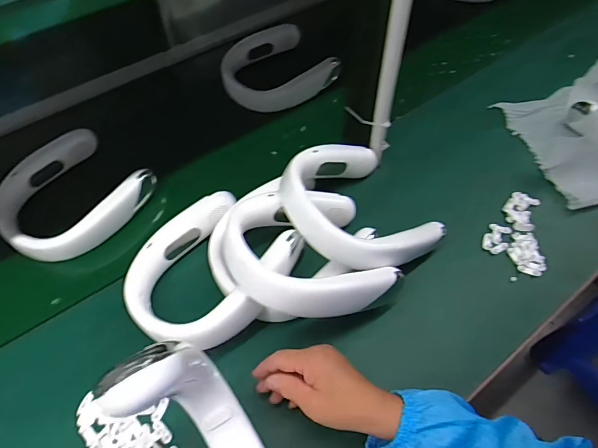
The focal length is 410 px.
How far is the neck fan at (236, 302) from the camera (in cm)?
53.5
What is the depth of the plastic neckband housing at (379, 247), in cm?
56.6
